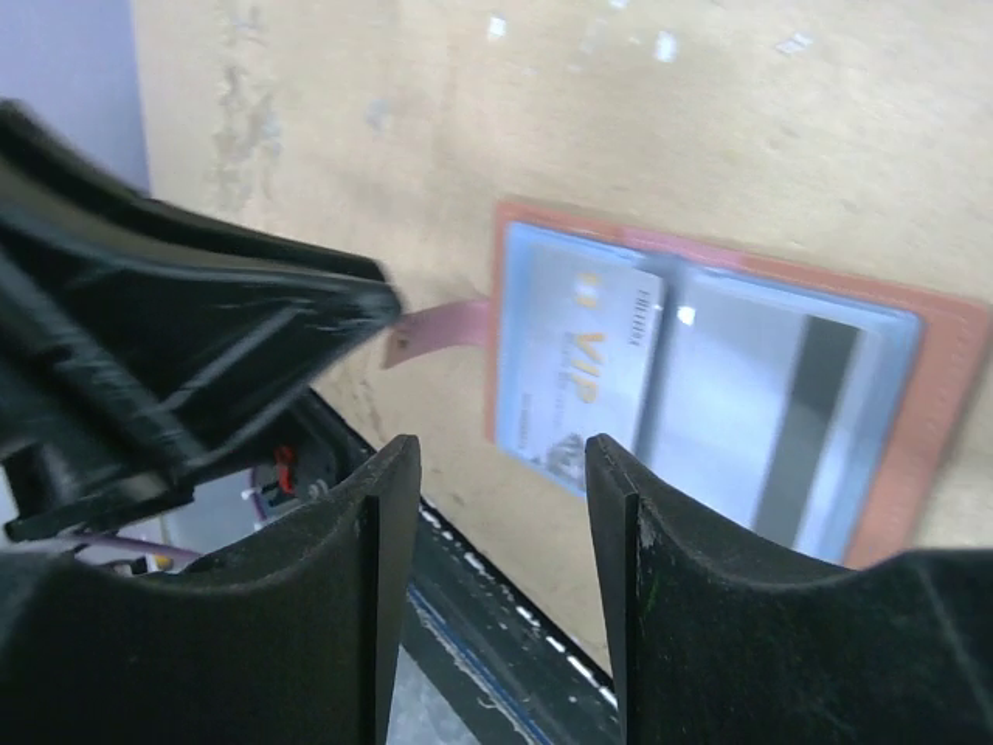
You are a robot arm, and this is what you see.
Would a robot that believes the dark strip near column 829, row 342 is further right than the sleeved grey credit card near column 584, row 314 in this view be mistaken?
(1) yes
(2) no
2
In the camera's view, which way would the dark strip need to slide to line up with the sleeved grey credit card near column 584, row 314: left or right?
(1) left
(2) right
1
